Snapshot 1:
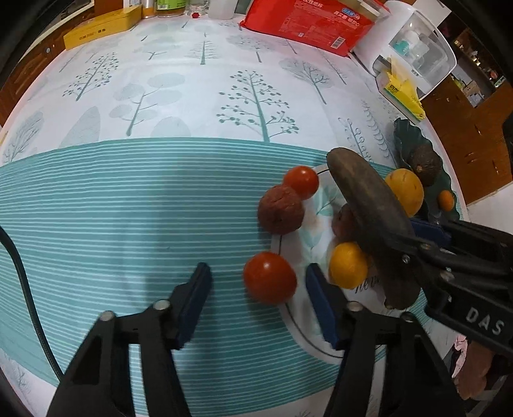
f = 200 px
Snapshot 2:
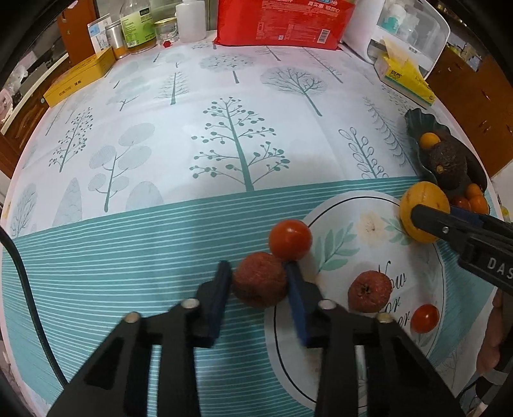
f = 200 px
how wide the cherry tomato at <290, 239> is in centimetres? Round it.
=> 3
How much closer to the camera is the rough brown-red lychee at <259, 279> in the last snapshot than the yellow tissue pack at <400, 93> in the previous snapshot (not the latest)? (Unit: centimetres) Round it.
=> 19
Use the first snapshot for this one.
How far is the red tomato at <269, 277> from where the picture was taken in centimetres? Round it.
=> 10
